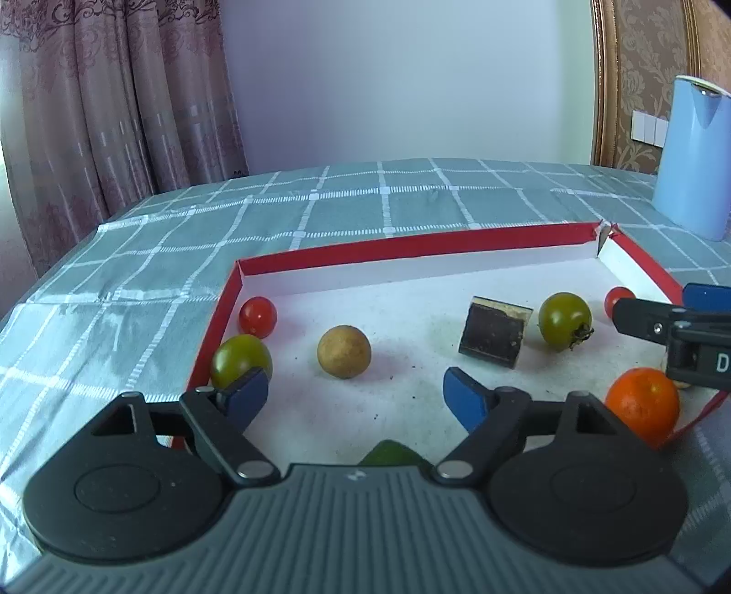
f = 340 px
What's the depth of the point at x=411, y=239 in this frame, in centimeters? The point at x=411, y=239 sits about 25 cm away.
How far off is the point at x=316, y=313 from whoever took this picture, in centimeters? I'd estimate 24 cm.
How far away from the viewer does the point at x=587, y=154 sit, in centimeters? 84 cm or so.
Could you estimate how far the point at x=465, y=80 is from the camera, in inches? Roughly 35 in.
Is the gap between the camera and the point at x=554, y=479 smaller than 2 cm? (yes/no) no
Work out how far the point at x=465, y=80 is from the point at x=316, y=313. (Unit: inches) 39 in
